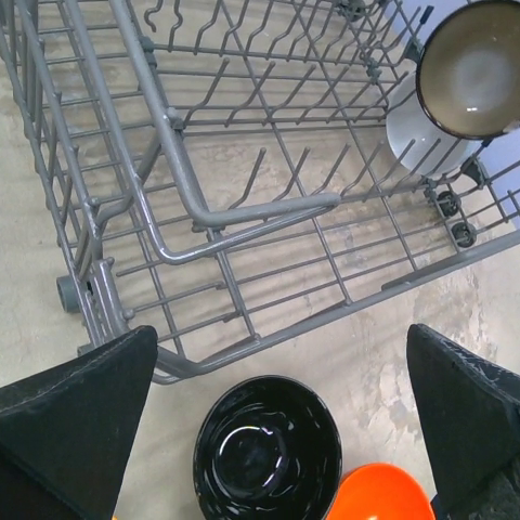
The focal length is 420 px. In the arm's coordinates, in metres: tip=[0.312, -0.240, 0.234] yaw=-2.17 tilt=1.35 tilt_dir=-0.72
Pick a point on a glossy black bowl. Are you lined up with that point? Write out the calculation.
Glossy black bowl: pixel (268, 446)
Where the gripper would land if lowered vertically: (151, 413)
Error right in the image ≈ 0.090 m
Error up in the image ≈ -0.021 m
Image right, in the arm's axes = (cos(yaw), sin(yaw)) = (cos(-2.17), sin(-2.17)) = (-0.564, -0.826)
Image up, in the arm's axes = (-sin(yaw), cos(yaw)) = (0.826, -0.564)
Move = error right · image right + error up · image up = 0.090 · (-0.564, -0.826) + (-0.021) · (0.826, -0.564) = (-0.068, -0.062) m
New position = tip + move = (0.312, -0.240) + (-0.068, -0.062) = (0.244, -0.302) m
Length of the move = √((-0.068)² + (-0.062)²) = 0.092 m
Lined up (within 0.02 m)? 0.092 ≥ 0.02, so no
